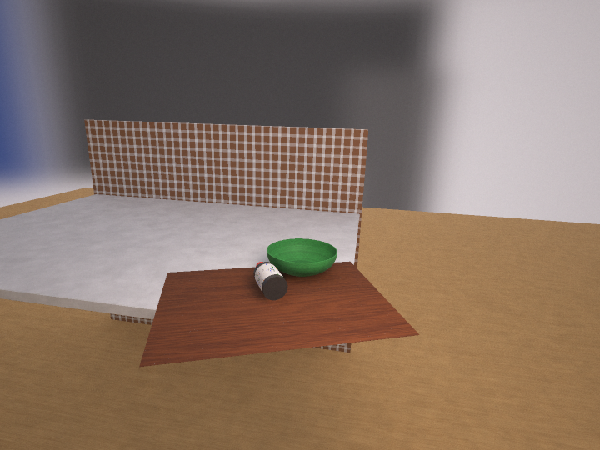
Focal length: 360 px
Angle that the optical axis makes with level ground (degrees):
16 deg
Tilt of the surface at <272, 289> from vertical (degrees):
0 deg
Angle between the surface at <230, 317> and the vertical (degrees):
90 deg
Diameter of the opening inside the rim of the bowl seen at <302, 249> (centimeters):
20.4 centimeters
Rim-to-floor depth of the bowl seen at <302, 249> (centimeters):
5.9 centimeters
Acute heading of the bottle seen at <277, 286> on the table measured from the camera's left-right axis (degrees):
70 deg
